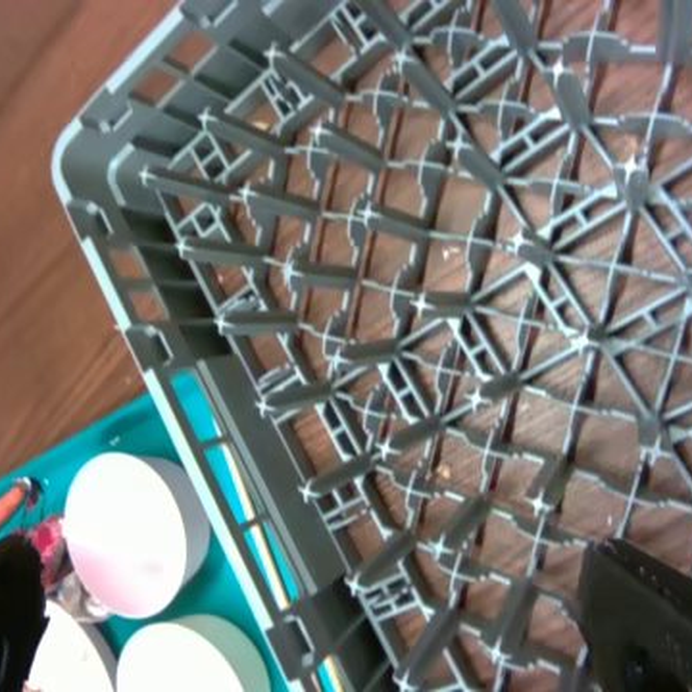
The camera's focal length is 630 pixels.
- Gust hitting the small white bowl @ (135, 527) on its centre-facing side: would it move right or left in the photo? Format: JSON
- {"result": "left"}
- Suppose the image were accidentally flipped top-to-bottom. On which side of centre would the small white bowl @ (135, 527) then be, left or right? Format: JSON
- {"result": "left"}
